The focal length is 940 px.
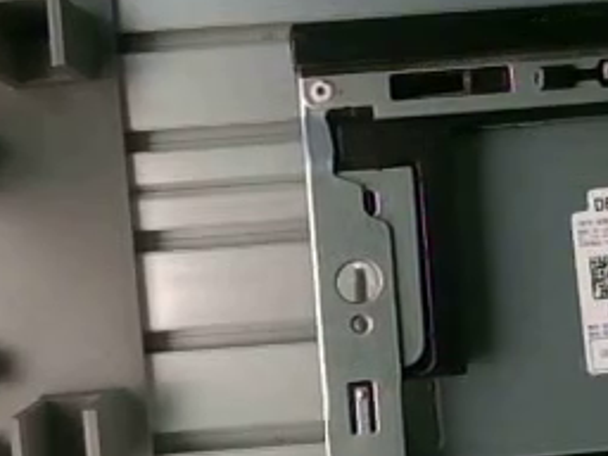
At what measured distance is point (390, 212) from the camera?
0.663 feet

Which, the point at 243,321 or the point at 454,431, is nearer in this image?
the point at 454,431

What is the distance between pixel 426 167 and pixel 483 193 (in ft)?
0.061

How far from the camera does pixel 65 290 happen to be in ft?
1.222

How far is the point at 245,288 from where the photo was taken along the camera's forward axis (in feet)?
1.231

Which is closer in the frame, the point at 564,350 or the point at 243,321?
the point at 564,350

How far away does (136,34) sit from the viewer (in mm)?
375

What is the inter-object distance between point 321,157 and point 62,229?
196mm

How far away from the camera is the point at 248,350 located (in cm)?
37.6

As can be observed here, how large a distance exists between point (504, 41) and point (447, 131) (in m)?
0.024

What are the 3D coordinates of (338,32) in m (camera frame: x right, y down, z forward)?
(0.008, -0.043, 0.202)

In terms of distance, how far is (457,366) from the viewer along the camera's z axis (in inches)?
8.11

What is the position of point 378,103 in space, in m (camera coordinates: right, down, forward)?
(0.017, -0.028, 0.205)

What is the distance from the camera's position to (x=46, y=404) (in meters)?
0.360

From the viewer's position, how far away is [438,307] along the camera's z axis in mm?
204

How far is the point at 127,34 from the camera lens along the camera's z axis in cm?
37.5

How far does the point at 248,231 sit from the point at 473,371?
174 mm

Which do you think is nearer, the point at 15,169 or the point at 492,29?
the point at 492,29

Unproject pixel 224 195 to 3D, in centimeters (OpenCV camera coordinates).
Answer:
(-3.1, -1.3, 37.5)

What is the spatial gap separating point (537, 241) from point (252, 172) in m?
0.178

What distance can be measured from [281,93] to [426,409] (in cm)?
18.8
